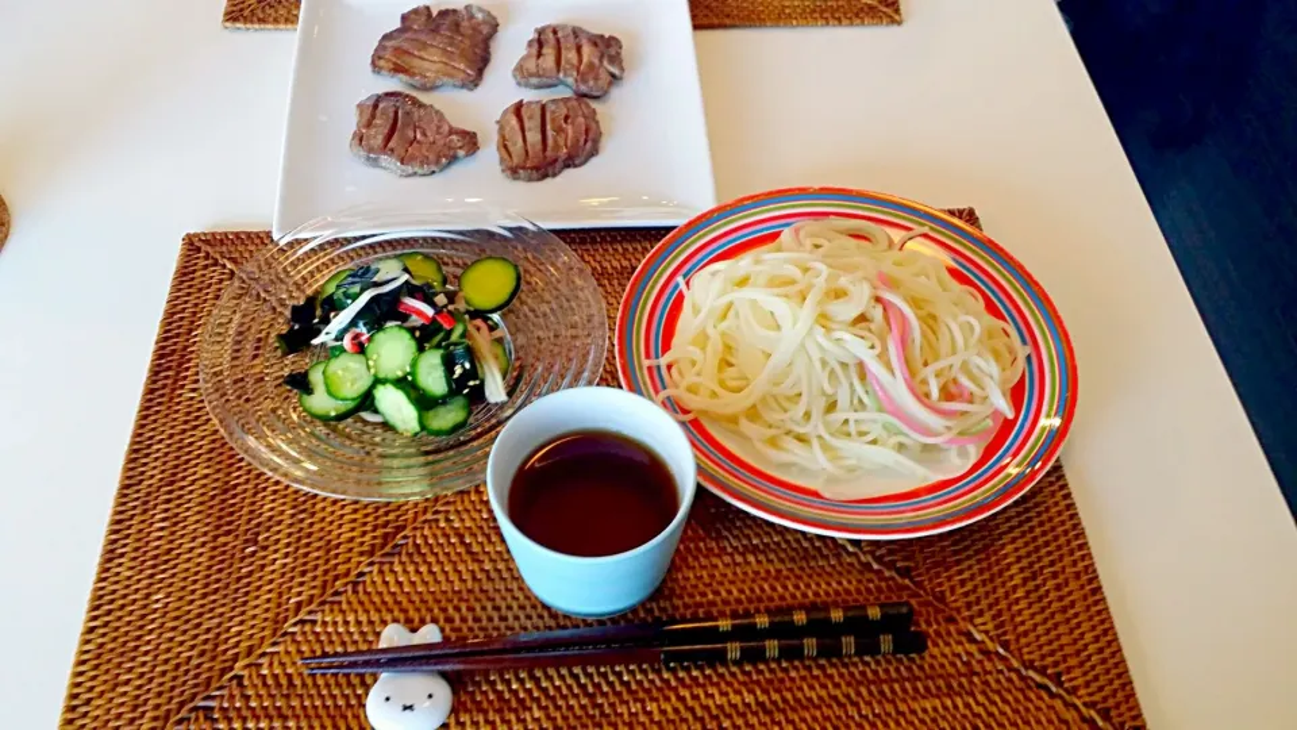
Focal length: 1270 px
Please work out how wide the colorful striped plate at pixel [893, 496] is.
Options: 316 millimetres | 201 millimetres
201 millimetres
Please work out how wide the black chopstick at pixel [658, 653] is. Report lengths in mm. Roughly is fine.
7 millimetres
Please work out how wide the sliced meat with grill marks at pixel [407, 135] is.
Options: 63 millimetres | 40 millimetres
40 millimetres
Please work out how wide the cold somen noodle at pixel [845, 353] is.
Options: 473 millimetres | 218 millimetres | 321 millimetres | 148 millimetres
148 millimetres
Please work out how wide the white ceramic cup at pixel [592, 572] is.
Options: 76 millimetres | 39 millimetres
76 millimetres
